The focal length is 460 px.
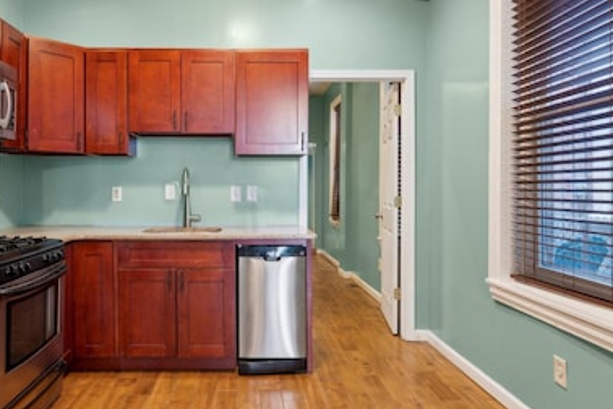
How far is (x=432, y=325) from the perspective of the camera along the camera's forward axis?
12.4 ft

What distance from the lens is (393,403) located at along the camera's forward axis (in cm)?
271

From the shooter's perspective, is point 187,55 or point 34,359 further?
point 187,55

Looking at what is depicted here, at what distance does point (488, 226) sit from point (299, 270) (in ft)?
3.79

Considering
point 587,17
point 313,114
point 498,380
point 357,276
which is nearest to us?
point 587,17

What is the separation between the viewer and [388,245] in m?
4.10

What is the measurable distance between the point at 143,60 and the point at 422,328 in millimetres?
2932

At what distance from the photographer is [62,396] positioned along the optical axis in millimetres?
2565

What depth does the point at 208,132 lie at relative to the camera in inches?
129

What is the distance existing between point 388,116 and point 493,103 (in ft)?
4.30

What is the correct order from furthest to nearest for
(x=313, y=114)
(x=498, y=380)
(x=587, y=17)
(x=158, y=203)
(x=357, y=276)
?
(x=313, y=114)
(x=357, y=276)
(x=158, y=203)
(x=498, y=380)
(x=587, y=17)

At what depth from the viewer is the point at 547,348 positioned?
7.93 ft

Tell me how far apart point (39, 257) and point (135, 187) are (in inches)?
50.0

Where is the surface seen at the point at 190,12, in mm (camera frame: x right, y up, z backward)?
(-914, 1505, -3488)

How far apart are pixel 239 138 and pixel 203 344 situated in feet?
4.70

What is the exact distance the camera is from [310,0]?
3632mm

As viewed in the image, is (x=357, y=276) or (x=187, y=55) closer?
(x=187, y=55)

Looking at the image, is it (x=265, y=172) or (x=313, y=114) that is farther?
(x=313, y=114)

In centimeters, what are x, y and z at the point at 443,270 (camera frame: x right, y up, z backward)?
(98, -48, -360)

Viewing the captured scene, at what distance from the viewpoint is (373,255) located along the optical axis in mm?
5284

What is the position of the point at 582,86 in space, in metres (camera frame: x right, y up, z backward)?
(1.19, 0.52, -2.20)

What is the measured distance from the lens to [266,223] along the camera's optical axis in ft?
12.2

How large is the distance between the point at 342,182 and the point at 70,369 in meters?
4.55
